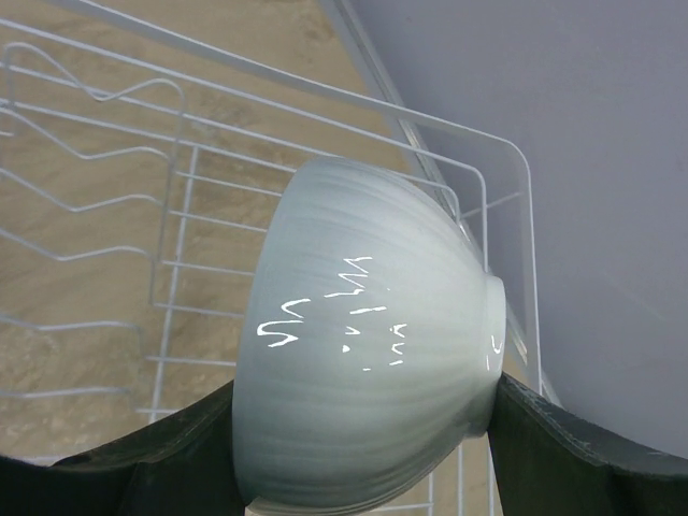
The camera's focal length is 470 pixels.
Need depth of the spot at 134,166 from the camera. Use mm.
Roughly 331 mm.

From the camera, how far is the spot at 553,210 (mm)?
Looks like 392 mm.

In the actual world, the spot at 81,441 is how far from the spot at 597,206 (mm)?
Roughly 394 mm in a straight line.

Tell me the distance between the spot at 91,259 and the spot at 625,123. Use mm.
Roughly 372 mm.

